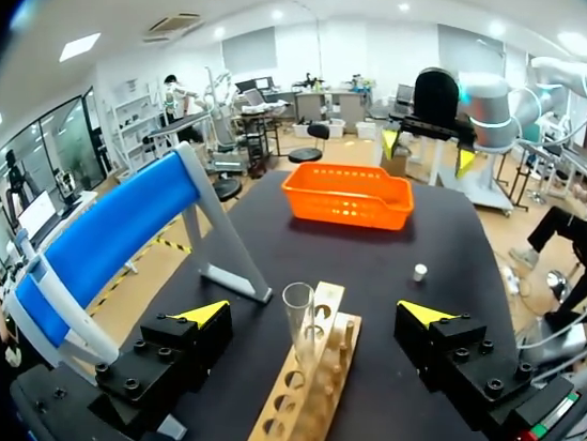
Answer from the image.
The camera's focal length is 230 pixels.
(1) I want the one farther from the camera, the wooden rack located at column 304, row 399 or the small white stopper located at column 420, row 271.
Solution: My answer is the small white stopper.
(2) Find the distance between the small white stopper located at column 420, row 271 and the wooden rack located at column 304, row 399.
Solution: About 29.2 cm, straight-line.
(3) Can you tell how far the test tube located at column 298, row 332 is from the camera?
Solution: I'd estimate 16.3 cm.
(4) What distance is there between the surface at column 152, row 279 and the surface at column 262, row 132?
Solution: That's roughly 222.5 cm.
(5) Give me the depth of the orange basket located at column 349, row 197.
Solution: 45.8 cm.
